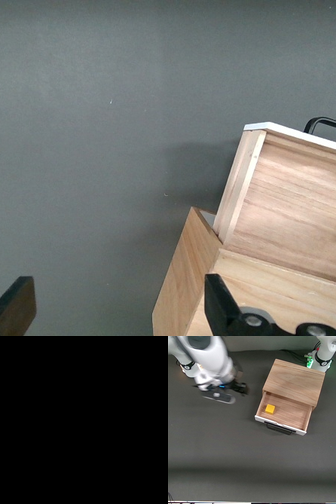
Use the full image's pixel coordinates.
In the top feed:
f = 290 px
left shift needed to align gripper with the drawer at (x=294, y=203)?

No.

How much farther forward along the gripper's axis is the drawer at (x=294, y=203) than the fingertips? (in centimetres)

Approximately 28.9 centimetres.

